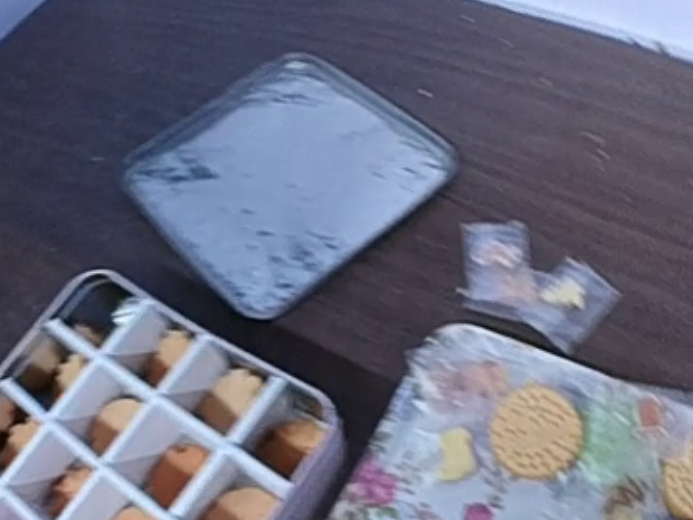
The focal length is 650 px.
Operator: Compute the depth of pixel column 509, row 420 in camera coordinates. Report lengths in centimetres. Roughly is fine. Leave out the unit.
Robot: 32
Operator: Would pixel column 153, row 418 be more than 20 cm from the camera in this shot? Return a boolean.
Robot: True
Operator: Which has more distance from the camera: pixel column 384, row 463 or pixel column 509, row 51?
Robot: pixel column 509, row 51
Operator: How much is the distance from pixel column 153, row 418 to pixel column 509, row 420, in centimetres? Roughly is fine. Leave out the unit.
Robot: 18
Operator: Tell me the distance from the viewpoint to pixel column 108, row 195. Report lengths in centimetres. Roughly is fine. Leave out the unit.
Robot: 48
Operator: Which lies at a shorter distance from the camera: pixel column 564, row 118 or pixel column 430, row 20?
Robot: pixel column 564, row 118
